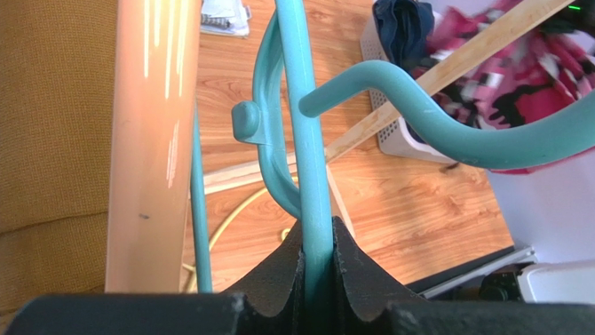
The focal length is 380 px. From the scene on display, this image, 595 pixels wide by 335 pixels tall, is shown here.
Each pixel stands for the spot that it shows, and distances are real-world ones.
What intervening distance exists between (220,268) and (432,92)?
344mm

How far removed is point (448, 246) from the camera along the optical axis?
2.368ft

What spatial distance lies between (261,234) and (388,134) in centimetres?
29.5

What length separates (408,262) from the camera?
2.162 ft

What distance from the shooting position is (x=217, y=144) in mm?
570

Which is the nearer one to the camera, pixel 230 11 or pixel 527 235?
pixel 230 11

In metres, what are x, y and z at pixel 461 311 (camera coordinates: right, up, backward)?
(0.015, -0.013, -0.033)

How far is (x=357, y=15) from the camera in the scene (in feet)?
2.824

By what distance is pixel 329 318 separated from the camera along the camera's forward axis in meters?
0.101

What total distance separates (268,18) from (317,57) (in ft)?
0.377

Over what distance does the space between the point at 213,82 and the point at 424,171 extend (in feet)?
1.468

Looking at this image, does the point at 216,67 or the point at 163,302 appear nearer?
the point at 163,302

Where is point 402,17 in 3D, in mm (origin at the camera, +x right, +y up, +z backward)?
(177, 250, -631)

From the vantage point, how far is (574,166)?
760 millimetres

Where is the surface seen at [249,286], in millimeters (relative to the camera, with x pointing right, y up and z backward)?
(-10, -26, -83)

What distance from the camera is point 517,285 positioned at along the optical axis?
54.7 centimetres

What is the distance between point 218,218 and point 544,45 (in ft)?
1.613

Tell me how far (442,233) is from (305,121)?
2.278ft

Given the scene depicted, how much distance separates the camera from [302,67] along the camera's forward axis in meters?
0.112

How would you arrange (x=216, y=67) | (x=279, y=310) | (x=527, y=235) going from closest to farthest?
1. (x=279, y=310)
2. (x=216, y=67)
3. (x=527, y=235)

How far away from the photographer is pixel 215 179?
532 mm

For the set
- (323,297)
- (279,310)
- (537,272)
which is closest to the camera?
(279,310)
